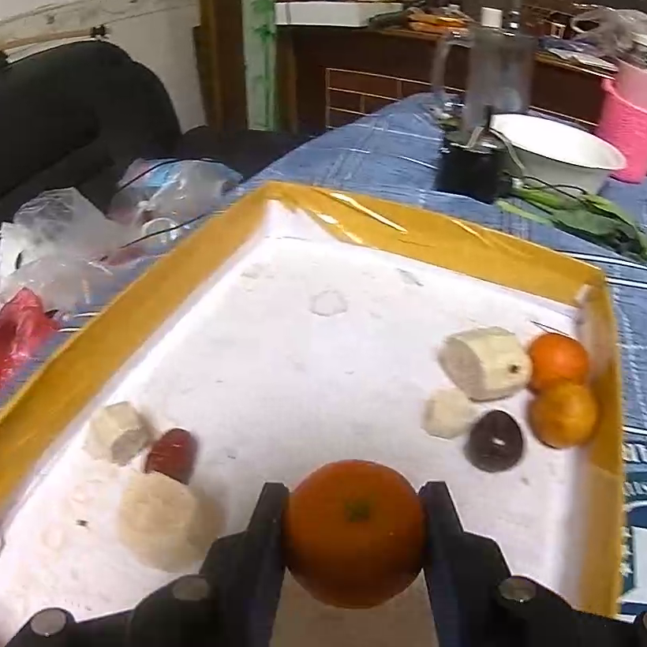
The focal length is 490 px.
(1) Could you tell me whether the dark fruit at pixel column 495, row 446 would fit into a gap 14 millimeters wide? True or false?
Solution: False.
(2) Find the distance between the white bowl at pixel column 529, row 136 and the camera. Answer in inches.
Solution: The camera is 17.8 inches from the white bowl at pixel column 529, row 136.
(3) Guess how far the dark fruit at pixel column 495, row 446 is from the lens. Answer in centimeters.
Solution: It's roughly 19.9 centimeters from the lens.
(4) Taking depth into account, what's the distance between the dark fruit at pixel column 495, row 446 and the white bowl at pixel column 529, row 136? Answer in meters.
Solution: They're about 0.403 meters apart.
